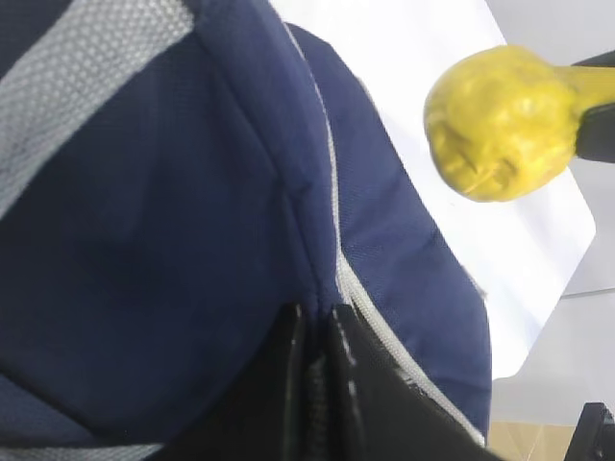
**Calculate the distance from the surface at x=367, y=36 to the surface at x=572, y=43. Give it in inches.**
18.3 inches.

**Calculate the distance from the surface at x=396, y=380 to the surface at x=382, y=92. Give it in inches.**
19.2 inches.

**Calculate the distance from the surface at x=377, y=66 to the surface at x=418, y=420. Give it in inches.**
20.3 inches.

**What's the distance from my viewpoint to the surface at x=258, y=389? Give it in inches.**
3.1 inches.

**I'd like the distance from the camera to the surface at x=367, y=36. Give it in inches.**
21.5 inches.

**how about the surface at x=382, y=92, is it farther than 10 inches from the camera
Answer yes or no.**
Yes.

